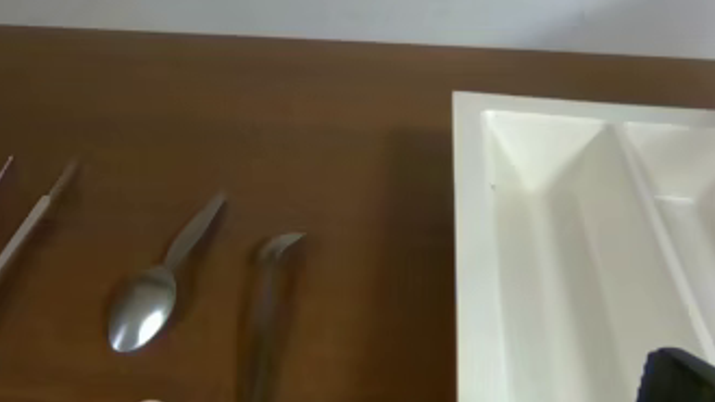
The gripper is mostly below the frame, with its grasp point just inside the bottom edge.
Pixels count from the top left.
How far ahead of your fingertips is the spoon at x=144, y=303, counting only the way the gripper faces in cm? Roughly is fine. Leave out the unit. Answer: 20
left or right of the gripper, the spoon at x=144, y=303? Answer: left
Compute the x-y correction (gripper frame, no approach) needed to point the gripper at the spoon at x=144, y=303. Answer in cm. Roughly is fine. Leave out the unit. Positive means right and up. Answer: [-8, -15]
